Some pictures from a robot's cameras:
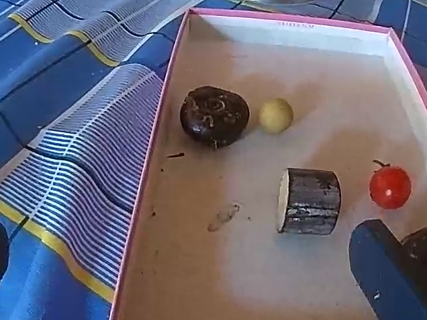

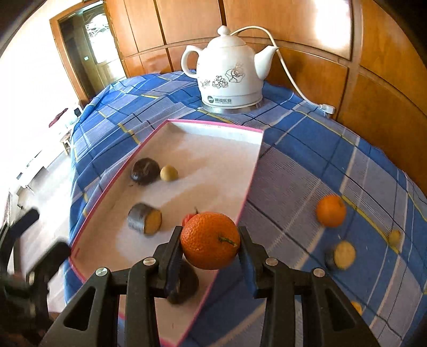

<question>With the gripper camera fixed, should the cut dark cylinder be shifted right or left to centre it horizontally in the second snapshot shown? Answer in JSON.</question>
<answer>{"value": "right"}</answer>
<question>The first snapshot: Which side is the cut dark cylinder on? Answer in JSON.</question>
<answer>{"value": "right"}</answer>
